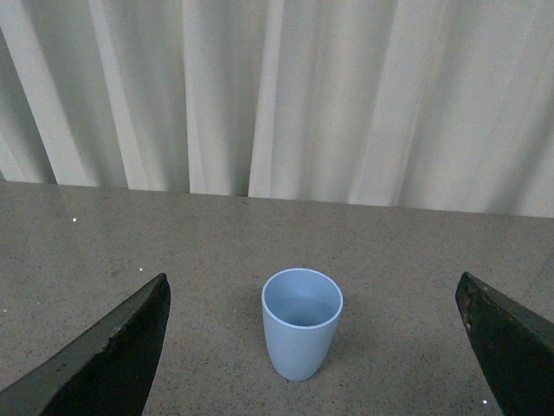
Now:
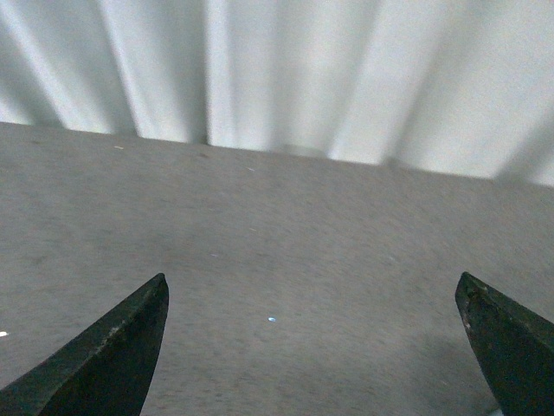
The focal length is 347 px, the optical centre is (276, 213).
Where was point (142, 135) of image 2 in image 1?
[193, 191]
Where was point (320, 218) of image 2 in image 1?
[348, 242]
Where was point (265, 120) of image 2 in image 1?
[295, 172]
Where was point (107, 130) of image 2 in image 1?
[164, 188]
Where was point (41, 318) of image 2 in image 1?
hidden
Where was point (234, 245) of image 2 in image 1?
[279, 260]
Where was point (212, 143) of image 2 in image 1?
[250, 195]
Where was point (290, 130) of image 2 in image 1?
[314, 181]
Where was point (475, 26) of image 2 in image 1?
[446, 91]
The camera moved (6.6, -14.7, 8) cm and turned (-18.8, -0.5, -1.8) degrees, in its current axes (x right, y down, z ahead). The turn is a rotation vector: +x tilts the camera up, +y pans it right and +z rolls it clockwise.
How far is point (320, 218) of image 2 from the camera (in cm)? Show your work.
In image 1: (348, 242)
Lens distortion: small
Corrected for the turn = (348, 242) rotated by (18.8, 0.5, 1.8) degrees = (354, 129)
Parallax in y = 129 - 218 = -89 px
Pixels from centre = 129 - 213 = -84 px
Depth = (focal length * move down - pixels from centre * move ahead) / parallax = (347 * (-14.7) - (-84) * 8) / (-89) = (-5100.9 - (-672)) / (-89) = -4428.9 / (-89) = 49.8 cm
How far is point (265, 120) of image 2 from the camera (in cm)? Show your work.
In image 1: (295, 172)
Lens distortion: small
Corrected for the turn = (295, 172) rotated by (18.8, 0.5, 1.8) degrees = (303, 48)
Parallax in y = 48 - 120 = -72 px
Pixels from centre = 48 - 213 = -165 px
Depth = (focal length * move down - pixels from centre * move ahead) / parallax = (347 * (-14.7) - (-165) * 8) / (-72) = (-5100.9 - (-1320)) / (-72) = -3780.9 / (-72) = 52.5 cm
